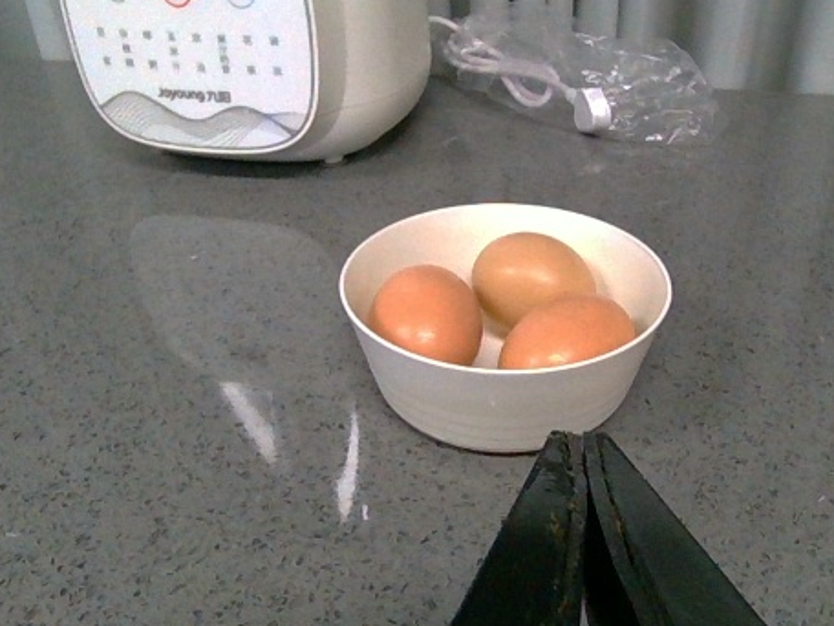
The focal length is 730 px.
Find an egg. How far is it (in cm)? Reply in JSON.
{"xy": [425, 312], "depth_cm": 25.6}
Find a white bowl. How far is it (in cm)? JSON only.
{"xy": [478, 407], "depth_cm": 22.8}
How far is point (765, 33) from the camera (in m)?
0.656
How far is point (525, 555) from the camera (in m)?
0.074
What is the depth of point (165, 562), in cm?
21.1
